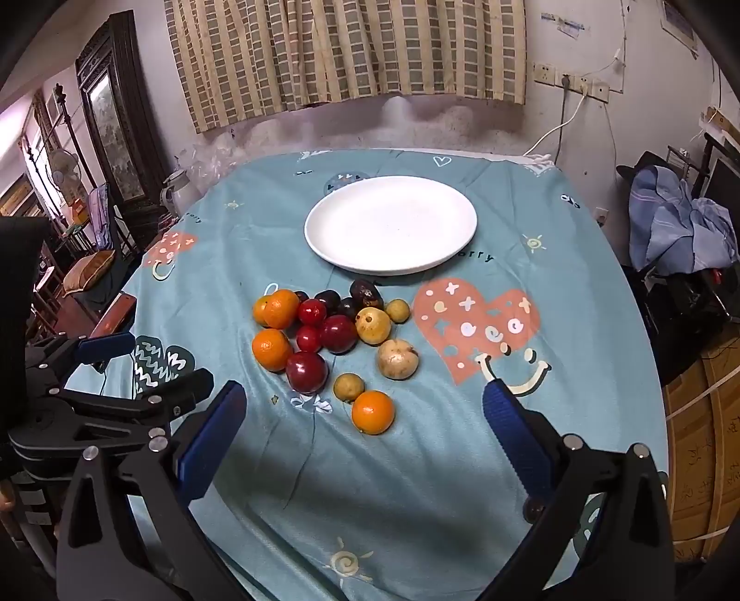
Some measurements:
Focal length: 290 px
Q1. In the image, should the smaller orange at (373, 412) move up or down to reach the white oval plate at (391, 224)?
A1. Up.

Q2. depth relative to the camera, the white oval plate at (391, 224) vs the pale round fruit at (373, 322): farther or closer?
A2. Farther.

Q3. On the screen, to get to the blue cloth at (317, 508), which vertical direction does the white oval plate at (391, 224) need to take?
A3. Down.

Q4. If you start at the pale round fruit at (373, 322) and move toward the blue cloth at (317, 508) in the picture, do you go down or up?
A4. Down.

